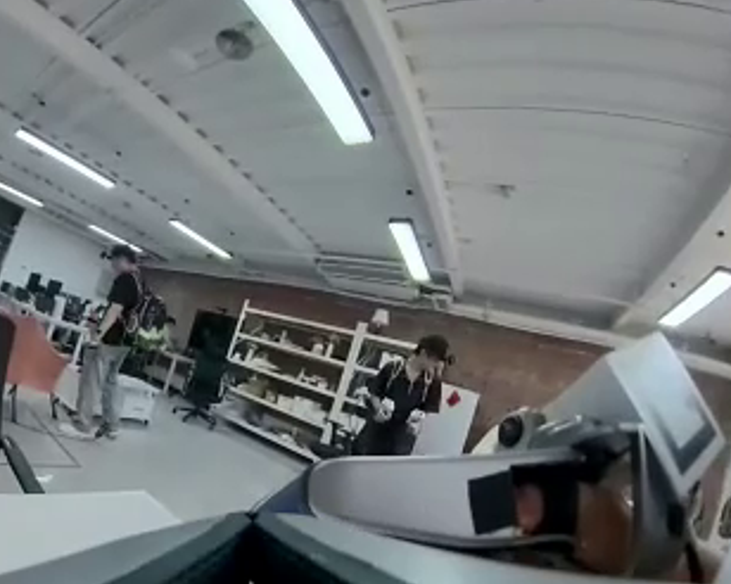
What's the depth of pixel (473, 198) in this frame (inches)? 125.0 inches
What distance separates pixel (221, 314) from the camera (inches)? 197.4 inches
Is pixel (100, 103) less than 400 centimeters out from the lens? yes
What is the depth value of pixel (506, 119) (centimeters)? 226.5 centimeters
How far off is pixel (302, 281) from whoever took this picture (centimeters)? 519.7 centimeters
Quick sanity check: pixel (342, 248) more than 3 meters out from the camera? yes
